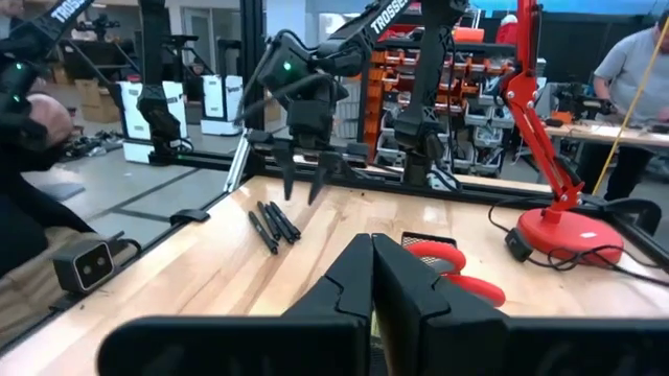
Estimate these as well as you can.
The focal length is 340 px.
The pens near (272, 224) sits 55 cm from the camera.
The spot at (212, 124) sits 372 cm from the camera.
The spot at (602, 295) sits 43 cm from the camera.
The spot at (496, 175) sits 218 cm from the camera.
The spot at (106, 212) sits 230 cm from the camera.
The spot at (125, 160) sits 332 cm from the camera.
